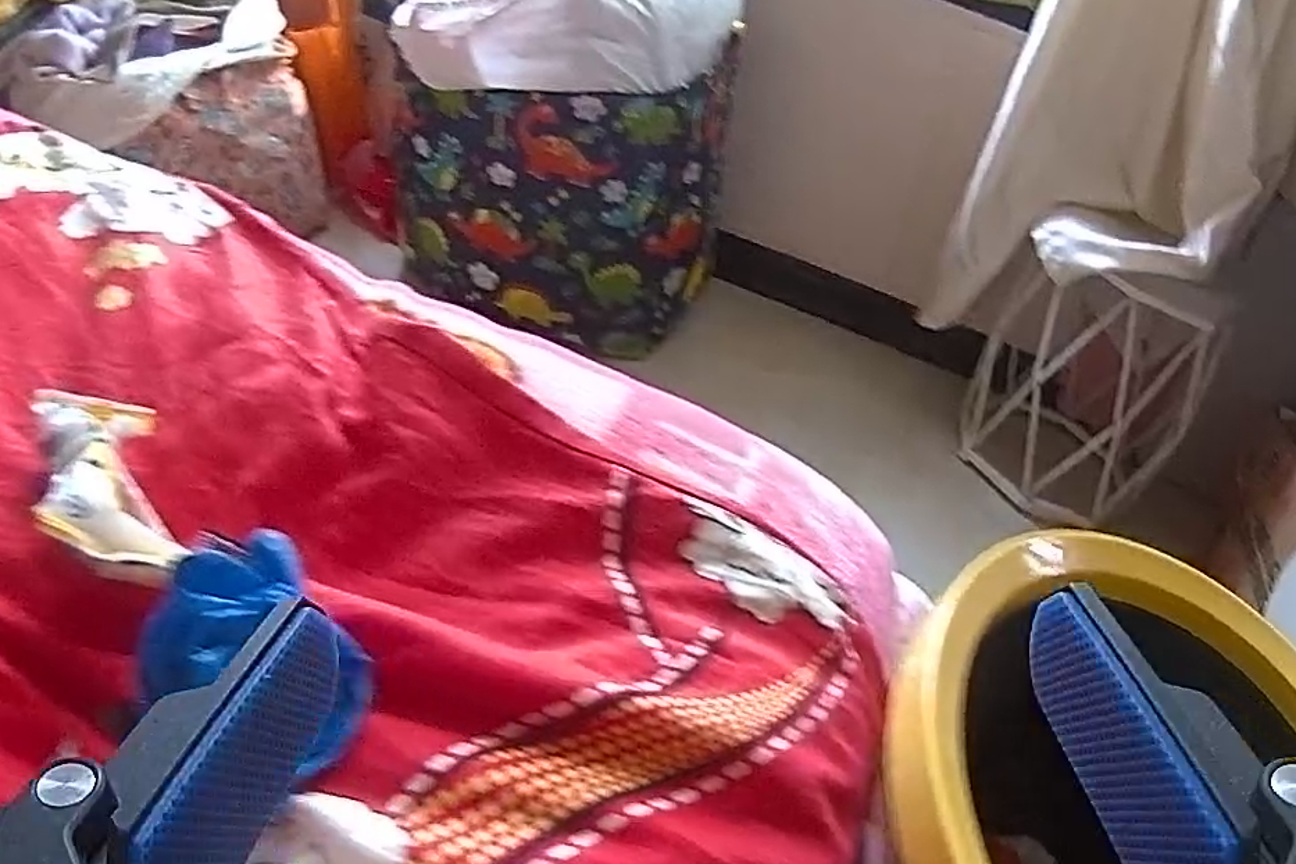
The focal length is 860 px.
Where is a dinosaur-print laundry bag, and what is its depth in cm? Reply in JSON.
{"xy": [561, 214], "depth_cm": 118.7}
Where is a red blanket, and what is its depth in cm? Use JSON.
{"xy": [607, 766], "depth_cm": 24.1}
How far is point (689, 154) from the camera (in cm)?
121.7
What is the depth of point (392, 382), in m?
0.33
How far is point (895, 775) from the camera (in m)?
0.23
